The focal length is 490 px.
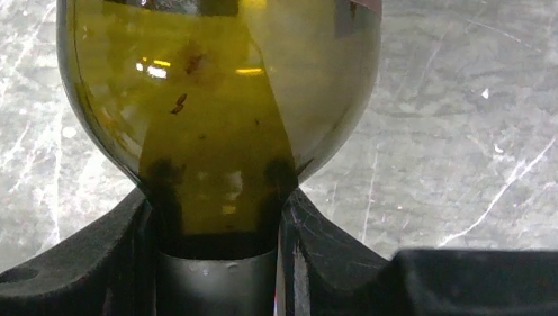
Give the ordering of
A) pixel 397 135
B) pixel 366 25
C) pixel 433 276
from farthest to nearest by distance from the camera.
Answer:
pixel 397 135, pixel 366 25, pixel 433 276

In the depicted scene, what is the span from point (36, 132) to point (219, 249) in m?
0.26

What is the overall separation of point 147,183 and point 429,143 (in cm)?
24.4

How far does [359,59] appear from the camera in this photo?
0.10m

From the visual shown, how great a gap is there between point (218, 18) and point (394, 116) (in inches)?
9.61

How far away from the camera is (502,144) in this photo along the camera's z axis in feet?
1.03

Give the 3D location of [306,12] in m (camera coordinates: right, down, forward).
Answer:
(0.005, -0.026, 0.087)

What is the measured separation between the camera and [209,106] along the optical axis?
89 mm

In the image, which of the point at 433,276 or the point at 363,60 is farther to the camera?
the point at 363,60

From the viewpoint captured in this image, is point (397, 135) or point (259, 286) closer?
point (259, 286)

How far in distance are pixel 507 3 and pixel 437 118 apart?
0.08m

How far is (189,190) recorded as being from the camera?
0.10 meters

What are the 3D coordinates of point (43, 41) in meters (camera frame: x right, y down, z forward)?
(-0.153, -0.076, 0.301)

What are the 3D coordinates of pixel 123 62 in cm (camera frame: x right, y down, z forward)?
(-2.8, -1.7, 8.6)

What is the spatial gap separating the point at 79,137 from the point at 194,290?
0.24m

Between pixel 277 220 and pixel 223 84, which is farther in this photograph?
pixel 277 220

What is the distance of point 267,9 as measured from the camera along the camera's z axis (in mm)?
83

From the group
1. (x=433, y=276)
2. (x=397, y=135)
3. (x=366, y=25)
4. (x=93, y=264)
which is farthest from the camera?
(x=397, y=135)

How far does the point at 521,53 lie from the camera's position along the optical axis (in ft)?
1.00

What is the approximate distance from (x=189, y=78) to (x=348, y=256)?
0.04m

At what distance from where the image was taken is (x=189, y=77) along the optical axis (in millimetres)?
86

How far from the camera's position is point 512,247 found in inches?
12.87

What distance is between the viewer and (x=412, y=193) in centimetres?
32.0
